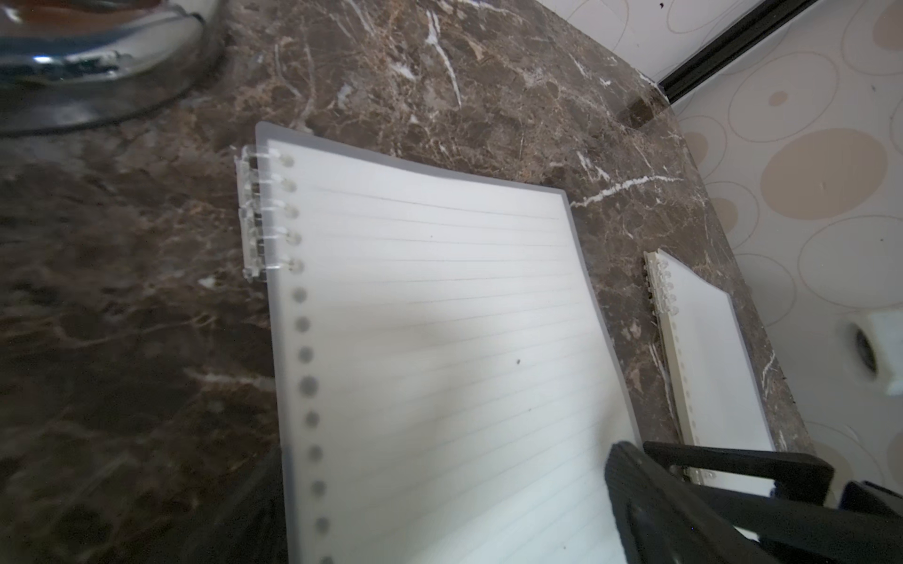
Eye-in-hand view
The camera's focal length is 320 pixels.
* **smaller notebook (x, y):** (708, 351)
